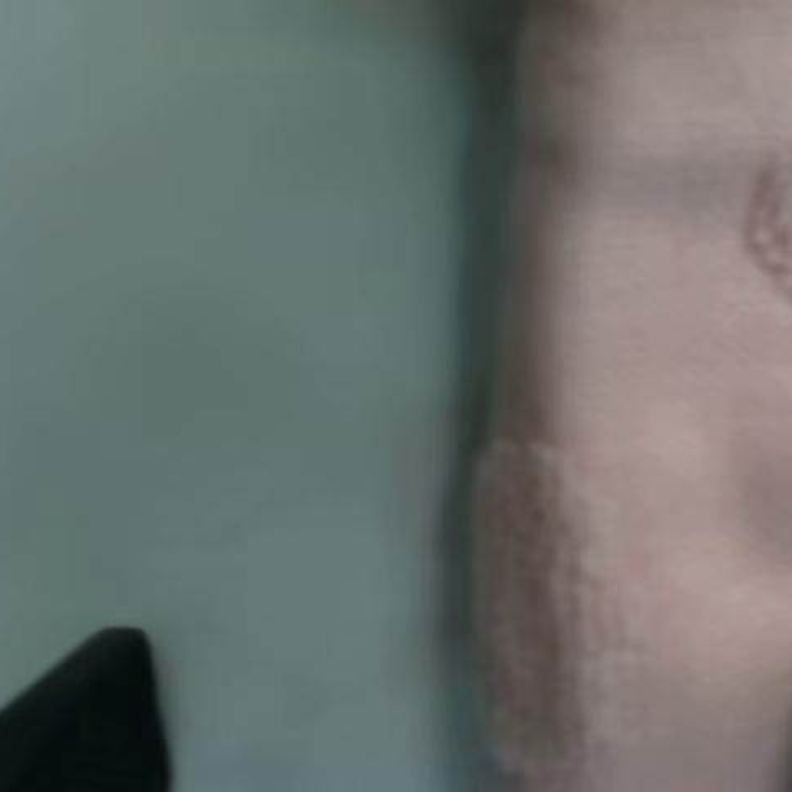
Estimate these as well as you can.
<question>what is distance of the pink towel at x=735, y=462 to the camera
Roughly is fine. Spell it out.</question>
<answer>Ten centimetres.</answer>
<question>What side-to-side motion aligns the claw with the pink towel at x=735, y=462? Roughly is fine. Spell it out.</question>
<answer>Two centimetres to the right.</answer>
